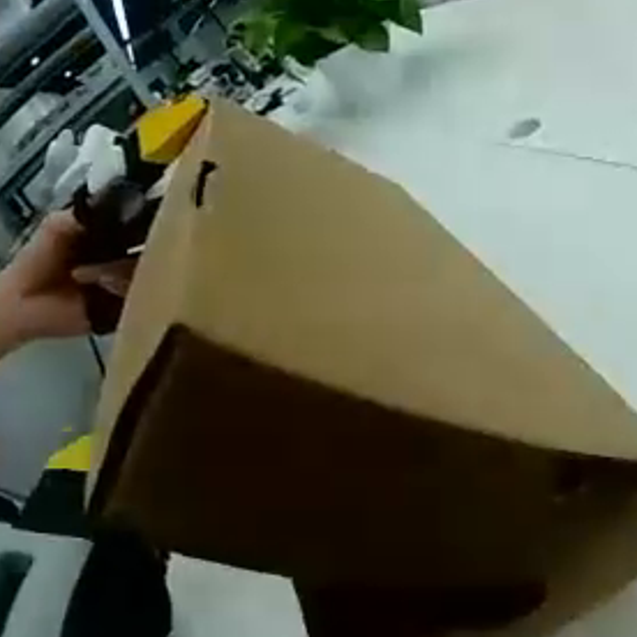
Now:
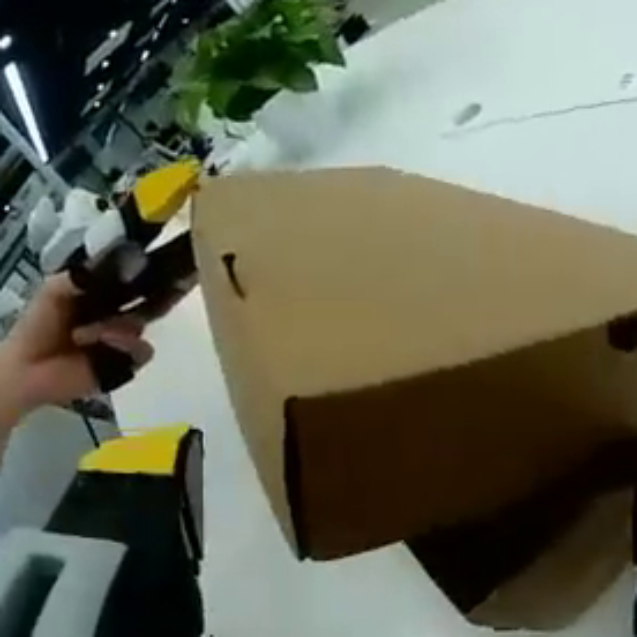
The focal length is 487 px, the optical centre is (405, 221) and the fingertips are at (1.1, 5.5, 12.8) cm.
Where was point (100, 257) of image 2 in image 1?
[101, 195]
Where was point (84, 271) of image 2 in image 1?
[86, 208]
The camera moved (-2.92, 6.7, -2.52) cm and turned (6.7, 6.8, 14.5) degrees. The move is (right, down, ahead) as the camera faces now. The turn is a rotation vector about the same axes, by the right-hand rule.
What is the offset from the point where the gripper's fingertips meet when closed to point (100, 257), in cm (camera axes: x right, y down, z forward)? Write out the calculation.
In image 1: (101, 195)
Lens distortion: too large to triangulate
Estimated depth ≈ 26.2 cm
Right of the camera ≈ -19.3 cm
Down from the camera ≈ 2.3 cm
From the fingertips = (right, down, depth) − fingertips = (-19.3, 2.3, 26.2) − (1.1, 5.5, 12.8) = (-20.4, -3.2, 13.4) cm
Between the fingers? no
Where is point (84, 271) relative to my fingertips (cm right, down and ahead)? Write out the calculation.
In image 1: (86, 208)
Lens distortion: too large to triangulate
Estimated depth ≈ 27.0 cm
Right of the camera ≈ -21.4 cm
Down from the camera ≈ 3.3 cm
From the fingertips = (right, down, depth) − fingertips = (-21.4, 3.3, 27.0) − (1.1, 5.5, 12.8) = (-22.5, -2.2, 14.2) cm
Between the fingers? no
